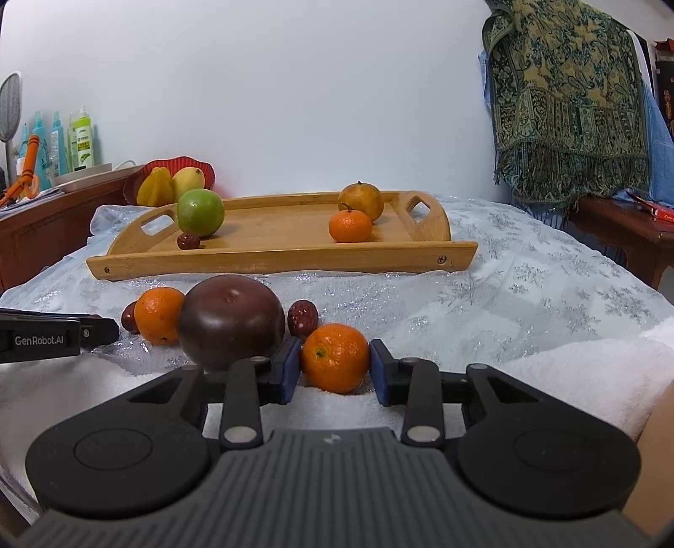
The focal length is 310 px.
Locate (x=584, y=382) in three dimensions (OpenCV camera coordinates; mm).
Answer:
(128, 58, 114)

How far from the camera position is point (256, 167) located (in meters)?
0.77

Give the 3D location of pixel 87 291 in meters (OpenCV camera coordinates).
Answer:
(-0.258, 0.025, 0.256)

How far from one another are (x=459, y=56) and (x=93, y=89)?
3.560ft

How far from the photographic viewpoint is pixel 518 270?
26.0 centimetres

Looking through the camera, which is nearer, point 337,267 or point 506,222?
point 337,267

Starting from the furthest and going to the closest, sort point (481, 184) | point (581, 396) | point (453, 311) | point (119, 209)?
point (481, 184) > point (119, 209) > point (453, 311) > point (581, 396)

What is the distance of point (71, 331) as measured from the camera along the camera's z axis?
0.458ft

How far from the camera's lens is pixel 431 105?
69.2 cm

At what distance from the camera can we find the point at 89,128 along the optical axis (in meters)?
0.59

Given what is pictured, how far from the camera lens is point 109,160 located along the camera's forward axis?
742 mm

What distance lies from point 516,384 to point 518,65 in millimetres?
858

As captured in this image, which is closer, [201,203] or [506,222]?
[201,203]

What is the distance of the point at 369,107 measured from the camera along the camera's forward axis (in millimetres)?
702

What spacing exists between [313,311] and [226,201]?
365 millimetres

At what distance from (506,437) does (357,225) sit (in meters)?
0.26

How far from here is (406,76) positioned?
0.67 meters

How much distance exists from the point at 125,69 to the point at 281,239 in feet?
2.77

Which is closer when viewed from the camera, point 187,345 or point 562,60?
point 187,345

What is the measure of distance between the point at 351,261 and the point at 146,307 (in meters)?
0.16

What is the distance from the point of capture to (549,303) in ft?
0.69

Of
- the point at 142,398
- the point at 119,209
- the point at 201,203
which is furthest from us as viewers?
the point at 119,209

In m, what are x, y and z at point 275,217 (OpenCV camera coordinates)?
(-0.078, -0.070, 0.423)
